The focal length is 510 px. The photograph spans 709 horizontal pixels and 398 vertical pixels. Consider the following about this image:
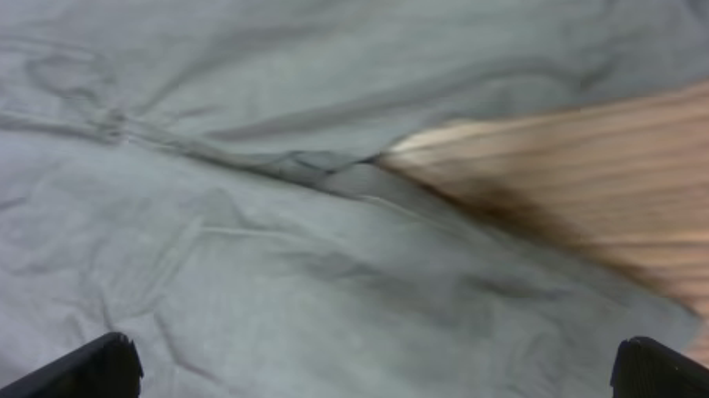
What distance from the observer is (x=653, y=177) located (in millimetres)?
231

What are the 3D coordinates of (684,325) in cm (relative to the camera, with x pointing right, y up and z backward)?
(16.0, -6.1, -24.1)

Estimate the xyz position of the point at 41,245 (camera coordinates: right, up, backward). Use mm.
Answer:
(-202, -30, -336)

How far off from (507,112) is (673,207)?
0.089m

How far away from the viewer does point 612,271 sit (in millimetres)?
245

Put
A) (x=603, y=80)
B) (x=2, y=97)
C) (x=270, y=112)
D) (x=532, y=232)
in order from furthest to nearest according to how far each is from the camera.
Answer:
(x=2, y=97)
(x=270, y=112)
(x=532, y=232)
(x=603, y=80)

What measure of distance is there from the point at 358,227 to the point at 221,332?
0.111 metres

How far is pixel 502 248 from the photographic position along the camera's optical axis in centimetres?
25.7

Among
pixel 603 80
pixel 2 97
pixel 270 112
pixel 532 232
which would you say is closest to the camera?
pixel 603 80

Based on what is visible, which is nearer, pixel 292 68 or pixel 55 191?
pixel 292 68

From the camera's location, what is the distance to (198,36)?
0.278m

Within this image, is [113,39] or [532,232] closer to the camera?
[532,232]

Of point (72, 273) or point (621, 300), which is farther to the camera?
point (72, 273)

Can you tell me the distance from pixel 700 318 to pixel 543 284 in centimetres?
7.4

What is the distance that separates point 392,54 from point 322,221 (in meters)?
0.097

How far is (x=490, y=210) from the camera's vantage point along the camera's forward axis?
255mm

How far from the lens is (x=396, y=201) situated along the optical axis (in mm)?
267

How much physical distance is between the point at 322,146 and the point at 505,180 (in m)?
0.097

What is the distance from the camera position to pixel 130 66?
293 millimetres

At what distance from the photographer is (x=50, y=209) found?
1.078 feet

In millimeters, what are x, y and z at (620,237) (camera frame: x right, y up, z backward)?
(128, -19, -240)

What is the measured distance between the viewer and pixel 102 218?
1.048 feet

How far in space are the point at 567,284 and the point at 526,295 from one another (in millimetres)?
21
